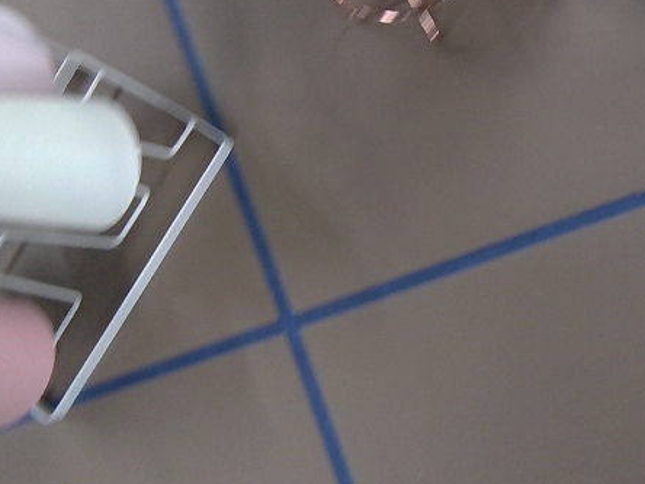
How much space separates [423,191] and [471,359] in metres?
0.108

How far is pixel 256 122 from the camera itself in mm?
449

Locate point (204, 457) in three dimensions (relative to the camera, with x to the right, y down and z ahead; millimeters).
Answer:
(-75, 137, 444)

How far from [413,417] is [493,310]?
82mm

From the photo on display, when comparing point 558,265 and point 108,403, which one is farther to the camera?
point 108,403

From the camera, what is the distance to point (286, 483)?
0.430m

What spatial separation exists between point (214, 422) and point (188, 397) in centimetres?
2.4

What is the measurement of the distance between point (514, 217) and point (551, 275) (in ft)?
0.135

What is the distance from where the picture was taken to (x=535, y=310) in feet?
1.311

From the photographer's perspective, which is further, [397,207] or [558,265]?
[397,207]

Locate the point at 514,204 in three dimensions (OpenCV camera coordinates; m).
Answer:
(0.118, -0.023, 0.406)

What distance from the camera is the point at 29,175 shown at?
0.330 meters

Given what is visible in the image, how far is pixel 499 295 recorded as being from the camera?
405mm

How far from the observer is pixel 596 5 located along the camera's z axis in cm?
40.0

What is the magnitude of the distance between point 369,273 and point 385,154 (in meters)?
0.076

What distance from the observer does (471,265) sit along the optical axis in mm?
410

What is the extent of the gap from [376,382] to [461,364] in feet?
0.175

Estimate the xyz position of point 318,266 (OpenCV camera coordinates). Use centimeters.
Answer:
(-0.2, 1.6, 43.4)

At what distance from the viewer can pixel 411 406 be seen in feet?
1.359

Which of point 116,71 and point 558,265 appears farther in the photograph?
point 116,71

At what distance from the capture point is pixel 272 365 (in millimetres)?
437
